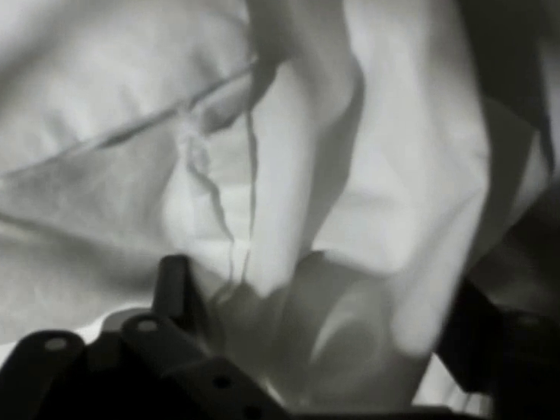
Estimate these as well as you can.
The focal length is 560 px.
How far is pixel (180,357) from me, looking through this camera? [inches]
Somewhere near 4 inches.

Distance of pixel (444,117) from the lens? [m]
About 0.13 meters.

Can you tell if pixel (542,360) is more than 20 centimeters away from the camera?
nope

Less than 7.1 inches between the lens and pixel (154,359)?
yep

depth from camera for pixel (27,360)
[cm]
Around 10 centimeters.

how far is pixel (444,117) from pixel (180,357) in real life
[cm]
approx 8 centimeters

